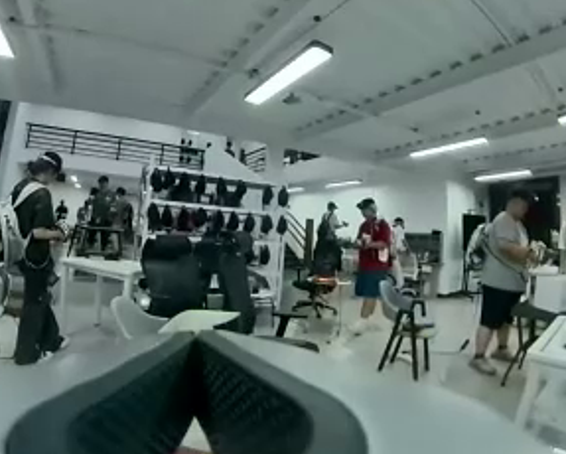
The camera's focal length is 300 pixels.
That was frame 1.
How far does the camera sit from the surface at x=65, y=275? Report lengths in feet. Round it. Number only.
7

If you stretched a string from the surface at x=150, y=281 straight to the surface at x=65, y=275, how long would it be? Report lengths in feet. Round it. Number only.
3

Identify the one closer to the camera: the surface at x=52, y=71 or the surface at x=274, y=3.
surface at x=274, y=3

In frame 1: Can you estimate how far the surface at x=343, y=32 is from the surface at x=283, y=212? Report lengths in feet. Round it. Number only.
8

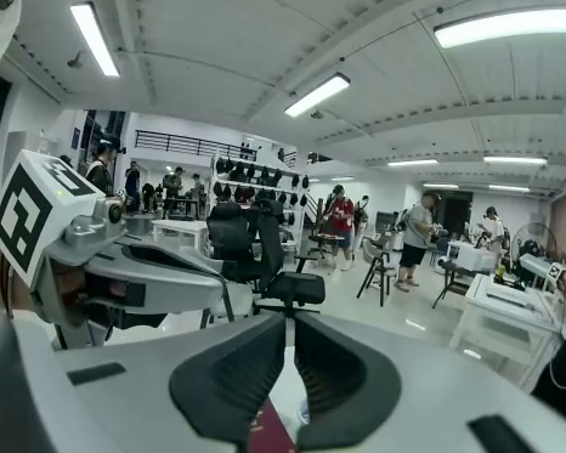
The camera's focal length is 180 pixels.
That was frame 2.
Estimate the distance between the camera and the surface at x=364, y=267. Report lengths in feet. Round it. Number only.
12

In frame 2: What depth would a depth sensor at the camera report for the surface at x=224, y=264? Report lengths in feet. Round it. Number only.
5

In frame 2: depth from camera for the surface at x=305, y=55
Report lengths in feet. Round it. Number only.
5

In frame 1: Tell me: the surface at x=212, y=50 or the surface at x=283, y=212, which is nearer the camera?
surface at x=212, y=50

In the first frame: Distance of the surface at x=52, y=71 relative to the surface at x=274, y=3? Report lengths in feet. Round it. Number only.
9

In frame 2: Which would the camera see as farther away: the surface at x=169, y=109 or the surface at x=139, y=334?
surface at x=169, y=109

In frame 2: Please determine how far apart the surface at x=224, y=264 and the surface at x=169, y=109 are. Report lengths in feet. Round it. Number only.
11

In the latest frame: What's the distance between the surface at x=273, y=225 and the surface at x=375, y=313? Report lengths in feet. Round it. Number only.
5

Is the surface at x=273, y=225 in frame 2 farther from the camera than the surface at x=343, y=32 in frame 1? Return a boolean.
False

